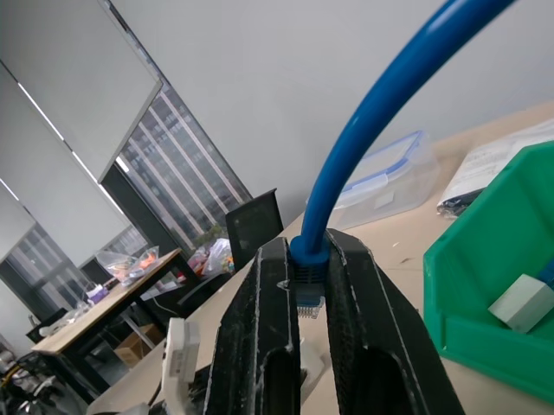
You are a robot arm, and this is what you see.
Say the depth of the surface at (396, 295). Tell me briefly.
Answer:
In camera coordinates, the surface at (396, 295) has a depth of 6.7 cm.
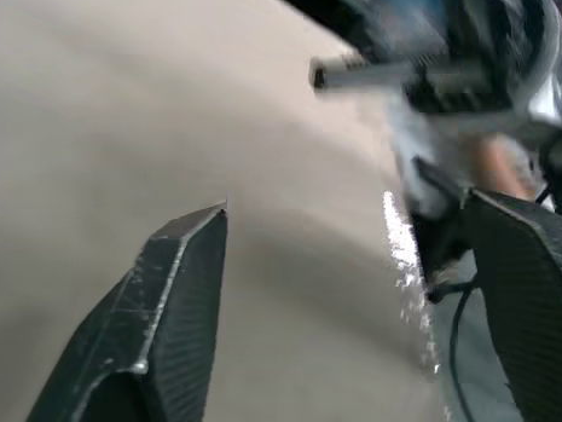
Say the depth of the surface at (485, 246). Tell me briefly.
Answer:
In camera coordinates, the surface at (485, 246) has a depth of 9.2 cm.
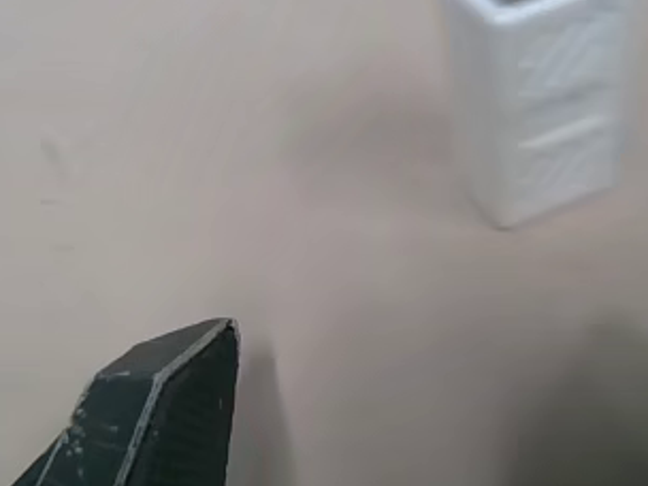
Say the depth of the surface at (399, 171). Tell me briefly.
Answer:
In camera coordinates, the surface at (399, 171) has a depth of 13.4 cm.
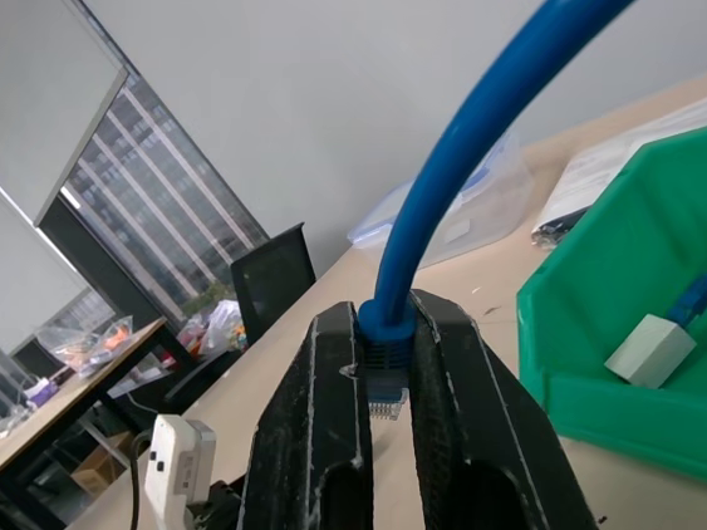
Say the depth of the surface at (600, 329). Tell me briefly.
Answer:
In camera coordinates, the surface at (600, 329) has a depth of 25.2 cm.
